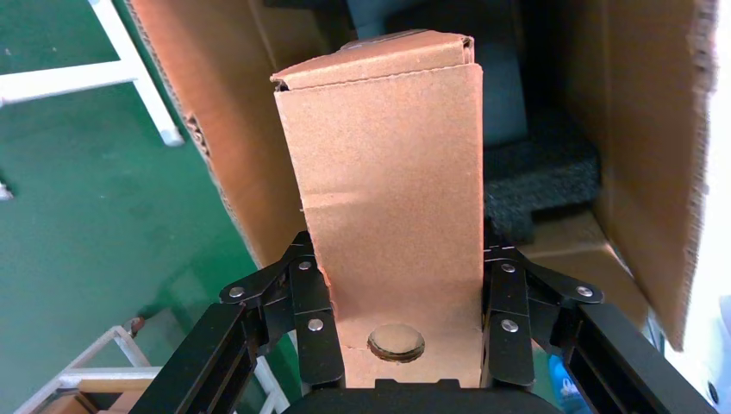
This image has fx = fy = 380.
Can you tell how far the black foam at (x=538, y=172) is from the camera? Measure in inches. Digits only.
14.0
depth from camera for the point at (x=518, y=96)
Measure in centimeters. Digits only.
40.5
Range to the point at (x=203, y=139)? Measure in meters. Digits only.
0.245
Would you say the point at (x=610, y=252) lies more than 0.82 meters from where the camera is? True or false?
false
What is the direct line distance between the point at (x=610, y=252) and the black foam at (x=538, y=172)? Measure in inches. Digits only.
3.9
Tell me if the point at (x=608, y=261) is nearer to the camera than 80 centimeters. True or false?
true
